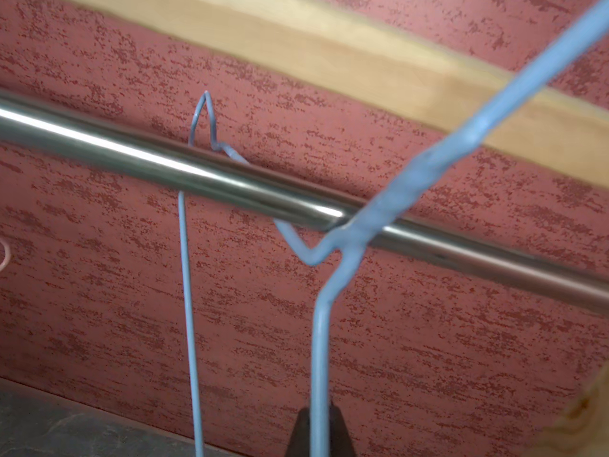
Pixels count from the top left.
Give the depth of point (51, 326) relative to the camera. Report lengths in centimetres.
Estimated at 50.6 centimetres.
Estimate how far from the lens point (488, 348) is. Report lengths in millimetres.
410 millimetres from the camera.
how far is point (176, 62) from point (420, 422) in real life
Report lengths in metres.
Somewhere around 0.551 metres.
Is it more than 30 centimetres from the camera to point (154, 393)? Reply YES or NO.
YES.
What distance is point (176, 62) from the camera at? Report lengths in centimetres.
Around 32.9 centimetres.
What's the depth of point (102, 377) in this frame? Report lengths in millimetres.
It's 534 millimetres away.
